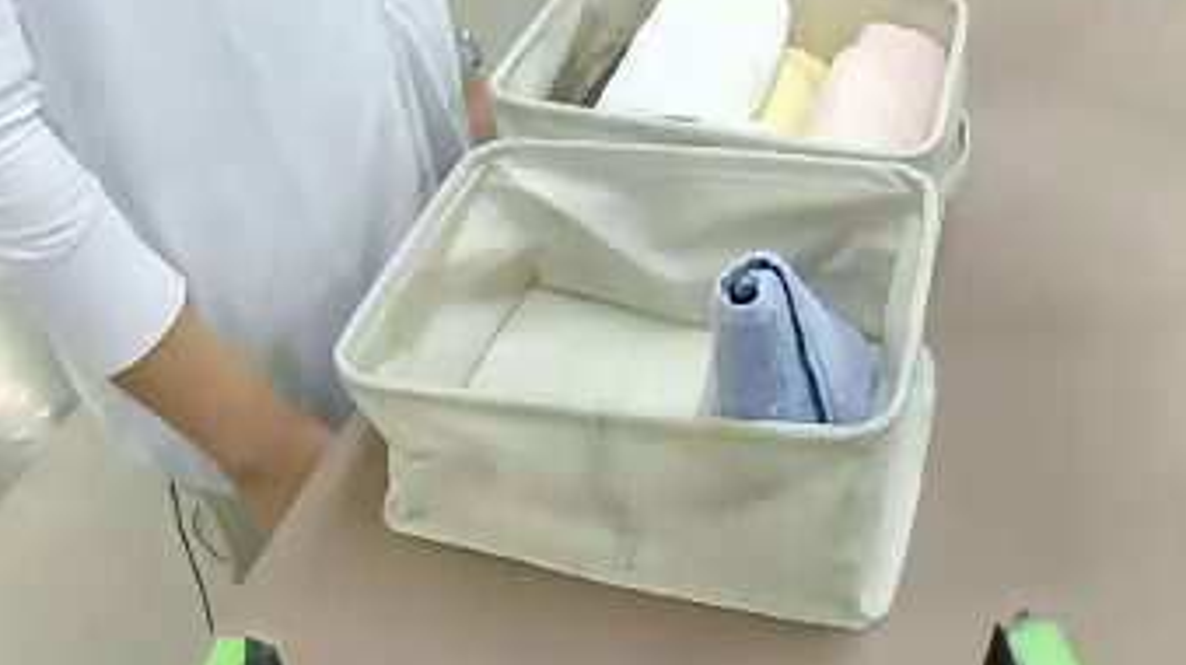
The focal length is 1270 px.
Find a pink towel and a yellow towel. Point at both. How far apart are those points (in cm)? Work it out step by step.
Pink towel: pixel (883, 78), depth ≈ 82.2 cm
Yellow towel: pixel (806, 75), depth ≈ 87.1 cm
Difference in the image plane ≈ 4.5 cm
Depth difference = 87.1 - 82.2 = 4.9 cm
Total distance = sqrt(difference in the image plane^2 + depth difference^2) = sqrt(4.5^2 + 4.9^2) = 6.7 cm
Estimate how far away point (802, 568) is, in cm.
60.2
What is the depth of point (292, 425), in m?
0.76
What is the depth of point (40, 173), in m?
0.61
